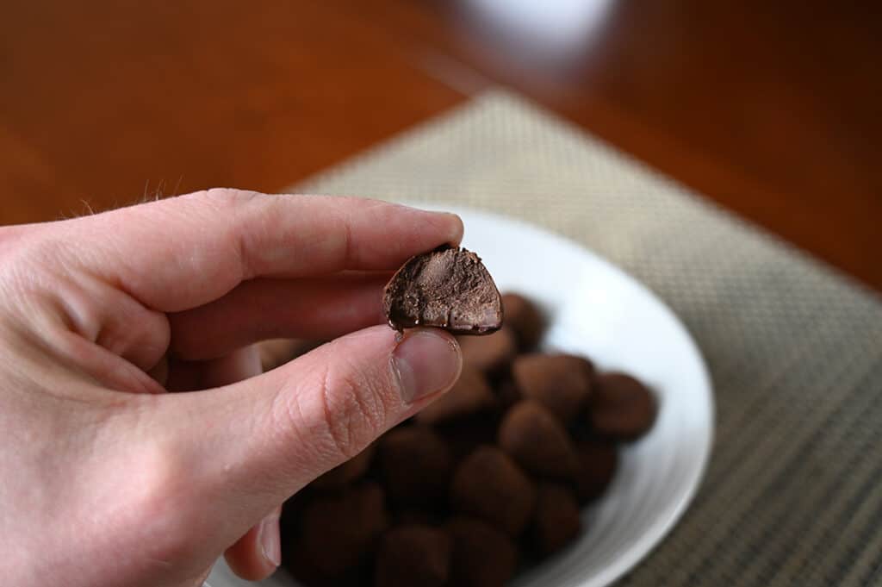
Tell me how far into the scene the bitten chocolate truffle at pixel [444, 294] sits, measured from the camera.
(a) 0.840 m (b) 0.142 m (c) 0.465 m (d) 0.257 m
(d)
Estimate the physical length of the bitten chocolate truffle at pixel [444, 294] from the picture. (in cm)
2.4 cm
